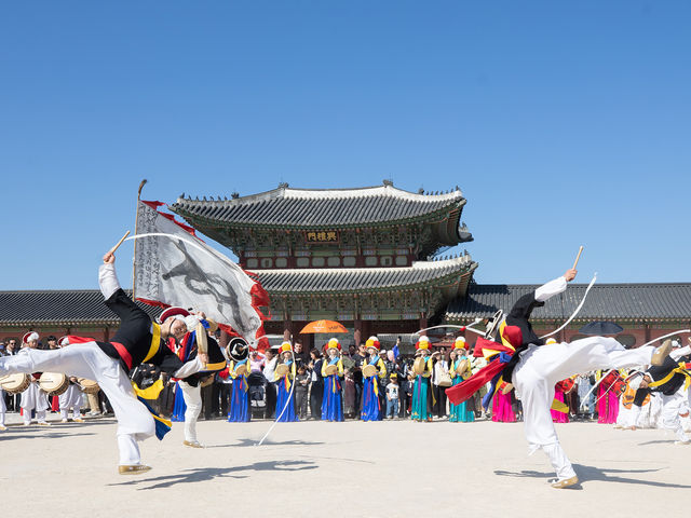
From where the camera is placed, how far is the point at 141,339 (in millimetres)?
6701

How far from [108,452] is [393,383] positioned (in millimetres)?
8080

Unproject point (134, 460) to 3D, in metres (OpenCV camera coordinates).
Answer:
(-1.99, 1.90, 6.36)

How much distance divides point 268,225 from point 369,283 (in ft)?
13.7

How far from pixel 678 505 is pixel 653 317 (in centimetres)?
2067

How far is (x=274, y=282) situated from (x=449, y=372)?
10619 millimetres

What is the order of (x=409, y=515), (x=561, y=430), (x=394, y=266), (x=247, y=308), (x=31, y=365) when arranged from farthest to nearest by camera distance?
(x=394, y=266), (x=561, y=430), (x=247, y=308), (x=31, y=365), (x=409, y=515)

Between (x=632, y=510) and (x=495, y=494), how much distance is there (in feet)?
3.67

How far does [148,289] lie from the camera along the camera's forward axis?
9.33 metres

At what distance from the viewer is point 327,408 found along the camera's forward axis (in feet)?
49.3

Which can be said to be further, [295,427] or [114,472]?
[295,427]

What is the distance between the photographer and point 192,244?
8585mm

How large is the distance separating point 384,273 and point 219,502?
1897cm

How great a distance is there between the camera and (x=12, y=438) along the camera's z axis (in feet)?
35.6

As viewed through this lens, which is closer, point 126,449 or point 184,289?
point 126,449

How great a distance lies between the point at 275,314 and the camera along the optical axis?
2419 cm

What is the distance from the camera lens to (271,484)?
6363 mm

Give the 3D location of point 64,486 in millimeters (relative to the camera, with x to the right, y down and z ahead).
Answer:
(-2602, 2103, 6241)

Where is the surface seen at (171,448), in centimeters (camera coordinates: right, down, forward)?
(-236, 256, 913)

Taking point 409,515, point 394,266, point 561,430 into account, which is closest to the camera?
point 409,515

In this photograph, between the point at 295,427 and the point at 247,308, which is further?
the point at 295,427

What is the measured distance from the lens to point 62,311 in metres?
27.3

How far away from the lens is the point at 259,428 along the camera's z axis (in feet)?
42.0
